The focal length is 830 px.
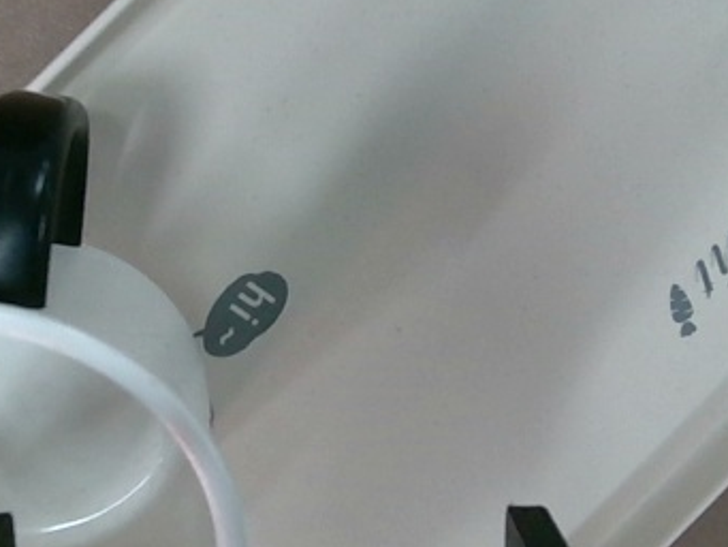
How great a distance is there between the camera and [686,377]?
26.4 centimetres

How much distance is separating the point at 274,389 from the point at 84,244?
66 mm

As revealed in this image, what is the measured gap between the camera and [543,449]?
10.15 inches

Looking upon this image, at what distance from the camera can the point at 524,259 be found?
24.3cm

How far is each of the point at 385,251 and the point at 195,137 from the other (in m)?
0.061

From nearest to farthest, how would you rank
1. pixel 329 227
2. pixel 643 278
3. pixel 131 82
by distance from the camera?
1. pixel 131 82
2. pixel 329 227
3. pixel 643 278

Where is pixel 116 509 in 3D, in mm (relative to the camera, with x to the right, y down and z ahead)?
(-69, 65, 230)

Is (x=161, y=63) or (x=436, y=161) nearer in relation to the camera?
(x=161, y=63)

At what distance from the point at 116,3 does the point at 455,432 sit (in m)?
0.153

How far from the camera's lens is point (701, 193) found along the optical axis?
9.90 inches

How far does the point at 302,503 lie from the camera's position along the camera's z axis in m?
0.243

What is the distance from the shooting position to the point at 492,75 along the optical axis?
0.229 m

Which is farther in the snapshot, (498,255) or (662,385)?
(662,385)

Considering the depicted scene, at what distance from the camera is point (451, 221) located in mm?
236

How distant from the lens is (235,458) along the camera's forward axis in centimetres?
23.5

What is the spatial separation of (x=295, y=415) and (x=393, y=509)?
43 mm

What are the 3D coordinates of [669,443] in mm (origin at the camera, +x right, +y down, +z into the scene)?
(95, 53, 268)

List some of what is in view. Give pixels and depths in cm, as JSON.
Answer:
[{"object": "tray", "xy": [528, 77], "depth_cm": 23.2}]
